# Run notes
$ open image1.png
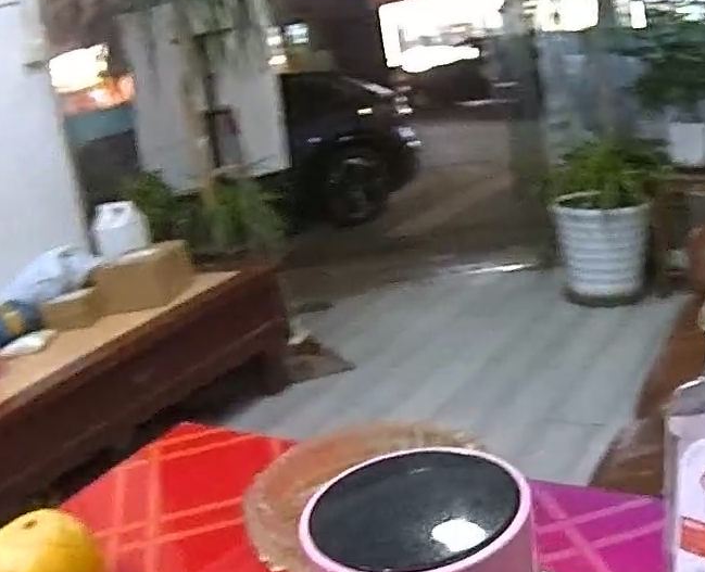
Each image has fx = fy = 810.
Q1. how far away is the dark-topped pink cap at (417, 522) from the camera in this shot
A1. Roughly 0.21 m.

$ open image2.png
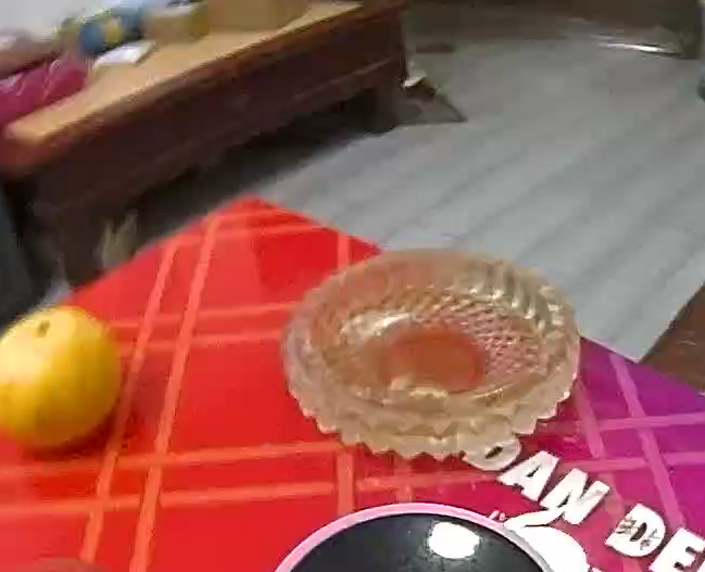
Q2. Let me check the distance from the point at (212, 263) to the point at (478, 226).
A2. Straight line: 1.50 m.

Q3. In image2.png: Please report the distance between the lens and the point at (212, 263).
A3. 0.70 m or so.

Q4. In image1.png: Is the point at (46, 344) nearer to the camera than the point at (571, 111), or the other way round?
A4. The point at (46, 344) is closer.

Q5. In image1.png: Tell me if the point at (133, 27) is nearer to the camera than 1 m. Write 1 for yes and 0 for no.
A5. 0

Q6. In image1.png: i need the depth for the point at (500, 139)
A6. Close to 3.89 m.

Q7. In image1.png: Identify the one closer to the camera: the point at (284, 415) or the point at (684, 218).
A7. It's the point at (284, 415).

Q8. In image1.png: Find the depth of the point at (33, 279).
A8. It's 2.59 m away.

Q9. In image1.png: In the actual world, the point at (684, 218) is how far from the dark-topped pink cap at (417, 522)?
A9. Best guess: 3.16 m.

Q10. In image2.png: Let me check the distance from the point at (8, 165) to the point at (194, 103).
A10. Somewhere around 0.53 m.

